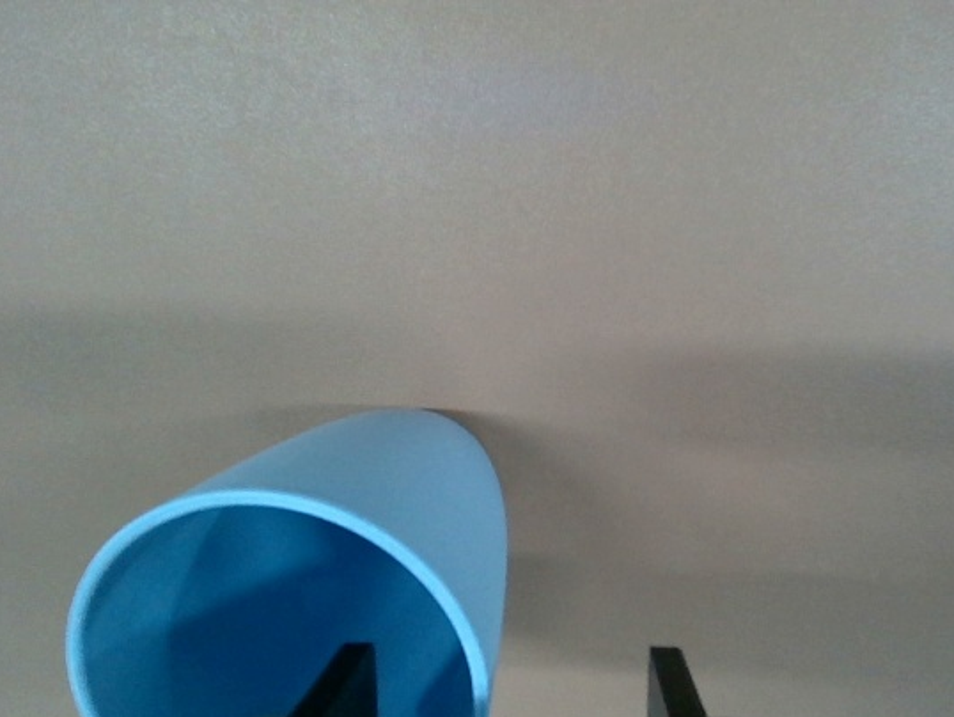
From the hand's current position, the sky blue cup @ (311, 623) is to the left.
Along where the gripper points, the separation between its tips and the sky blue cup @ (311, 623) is 0.9 inches.
